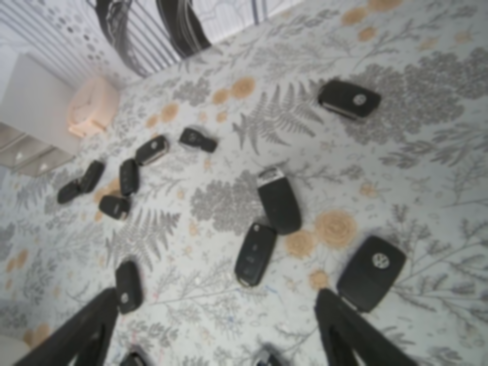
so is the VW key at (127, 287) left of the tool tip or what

Yes.

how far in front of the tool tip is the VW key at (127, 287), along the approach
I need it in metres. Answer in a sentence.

The forward offset of the VW key at (127, 287) from the gripper's fingertips along the gripper's axis is 0.135 meters.

